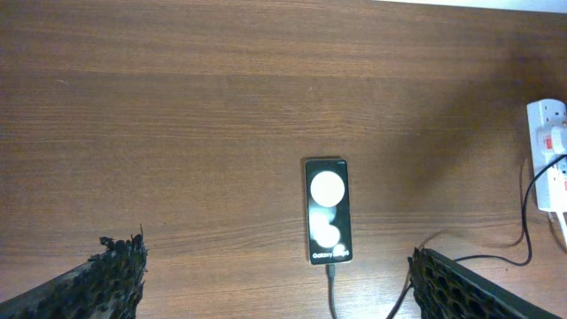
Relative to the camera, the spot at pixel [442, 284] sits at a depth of 8.1 cm.
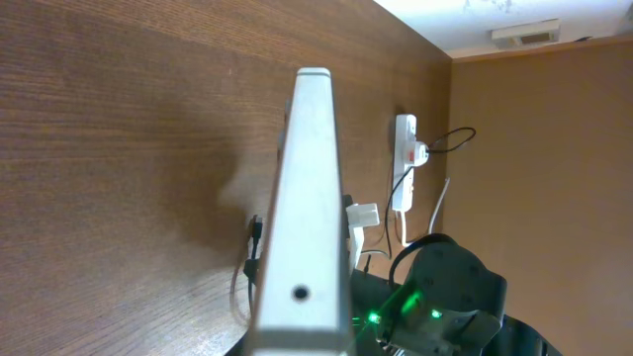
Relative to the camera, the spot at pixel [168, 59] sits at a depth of 28.1 cm.
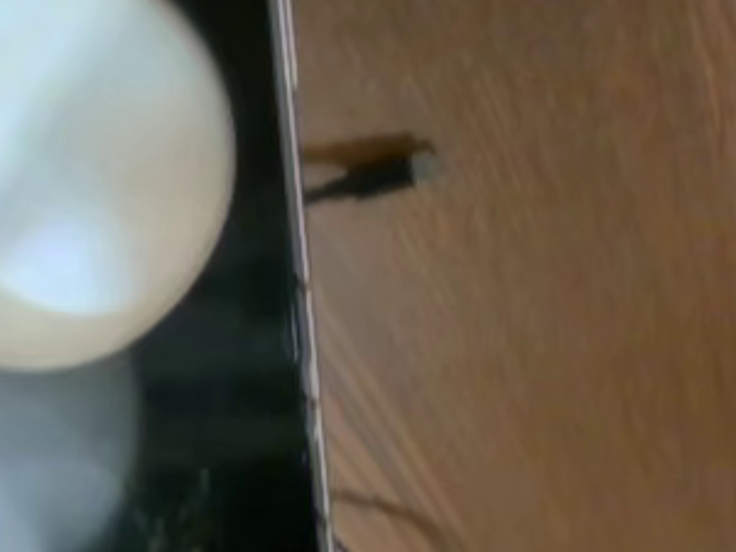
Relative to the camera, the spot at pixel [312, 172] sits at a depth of 23.6 cm.
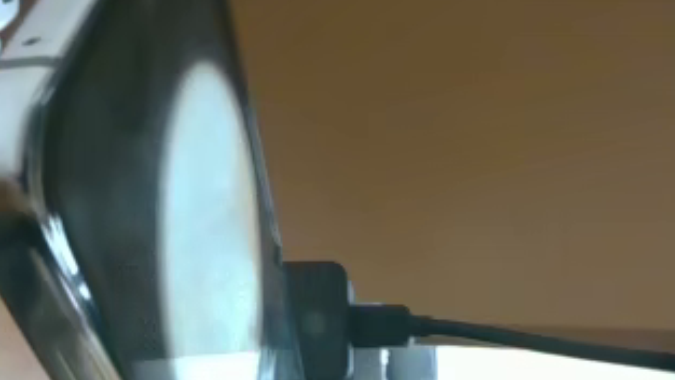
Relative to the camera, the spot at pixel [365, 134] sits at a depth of 85.8 cm.
